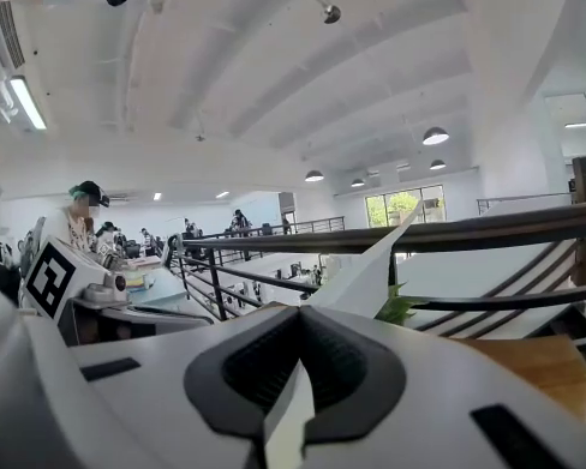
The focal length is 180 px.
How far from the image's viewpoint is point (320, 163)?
18.786 ft

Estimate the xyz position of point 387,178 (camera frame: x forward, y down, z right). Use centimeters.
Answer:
(532.1, -181.2, 308.4)

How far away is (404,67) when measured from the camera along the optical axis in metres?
2.127

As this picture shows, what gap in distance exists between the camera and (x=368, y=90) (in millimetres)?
2832

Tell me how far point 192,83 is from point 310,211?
4.388 metres

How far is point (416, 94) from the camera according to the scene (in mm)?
2679

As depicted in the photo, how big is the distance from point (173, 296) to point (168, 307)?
7.0 cm

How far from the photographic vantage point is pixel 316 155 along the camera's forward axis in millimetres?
5392

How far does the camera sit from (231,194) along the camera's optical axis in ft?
17.658

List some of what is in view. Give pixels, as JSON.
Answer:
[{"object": "sheet", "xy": [374, 268]}]

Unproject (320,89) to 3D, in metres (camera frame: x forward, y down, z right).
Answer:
(2.879, -2.822, 0.515)

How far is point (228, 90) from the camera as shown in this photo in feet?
8.666

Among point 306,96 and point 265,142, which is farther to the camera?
point 265,142

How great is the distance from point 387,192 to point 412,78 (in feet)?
11.419

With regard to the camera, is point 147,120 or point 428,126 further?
point 428,126

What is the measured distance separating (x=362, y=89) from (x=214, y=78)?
9.133 feet

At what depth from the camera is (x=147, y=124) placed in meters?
2.839

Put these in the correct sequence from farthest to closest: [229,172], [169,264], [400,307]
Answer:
[229,172], [169,264], [400,307]
